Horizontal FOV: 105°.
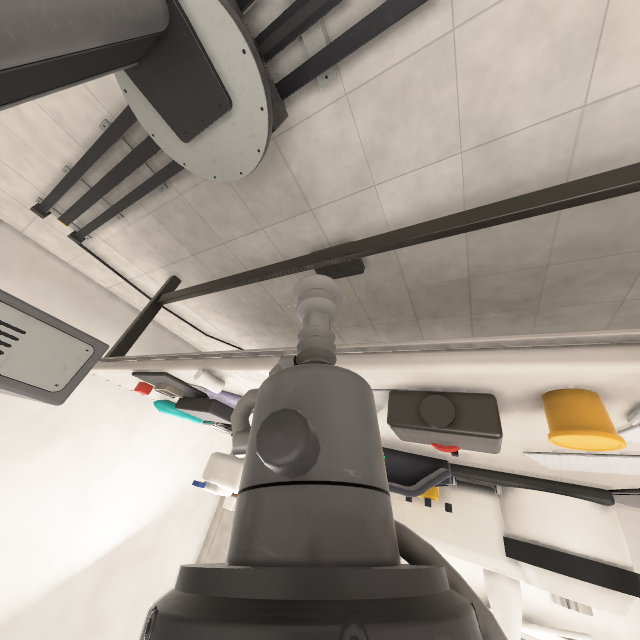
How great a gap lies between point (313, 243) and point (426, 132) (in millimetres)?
646

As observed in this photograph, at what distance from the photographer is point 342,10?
644 millimetres

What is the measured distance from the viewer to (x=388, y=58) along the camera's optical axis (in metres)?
0.69

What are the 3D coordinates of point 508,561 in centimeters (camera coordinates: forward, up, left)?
(93.2, -91.9, -71.8)

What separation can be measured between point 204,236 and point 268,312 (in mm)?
706

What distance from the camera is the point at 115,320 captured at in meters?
2.25

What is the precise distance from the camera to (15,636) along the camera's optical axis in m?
1.62

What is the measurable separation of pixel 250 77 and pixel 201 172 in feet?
1.12

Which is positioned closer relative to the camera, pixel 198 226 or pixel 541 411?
pixel 541 411

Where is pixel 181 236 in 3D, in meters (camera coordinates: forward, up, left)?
(1.460, 0.498, 0.826)

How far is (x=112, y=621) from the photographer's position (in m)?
2.03

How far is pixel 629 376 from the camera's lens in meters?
0.37

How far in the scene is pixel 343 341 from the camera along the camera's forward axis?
6.583 ft

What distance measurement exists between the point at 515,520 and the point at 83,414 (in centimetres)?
289.7

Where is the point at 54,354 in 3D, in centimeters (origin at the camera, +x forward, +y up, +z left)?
(27.0, -3.8, 29.3)

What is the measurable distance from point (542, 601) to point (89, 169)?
11.784 feet

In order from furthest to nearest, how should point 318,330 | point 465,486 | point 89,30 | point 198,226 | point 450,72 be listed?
point 198,226 > point 465,486 > point 450,72 > point 89,30 > point 318,330

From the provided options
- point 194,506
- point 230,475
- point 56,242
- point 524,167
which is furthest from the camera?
point 194,506

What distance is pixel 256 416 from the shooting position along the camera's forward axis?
0.07 m

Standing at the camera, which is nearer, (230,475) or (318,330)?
(318,330)

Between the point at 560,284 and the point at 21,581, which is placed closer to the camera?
the point at 560,284

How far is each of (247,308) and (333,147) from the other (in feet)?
4.35

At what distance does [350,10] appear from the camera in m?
0.64
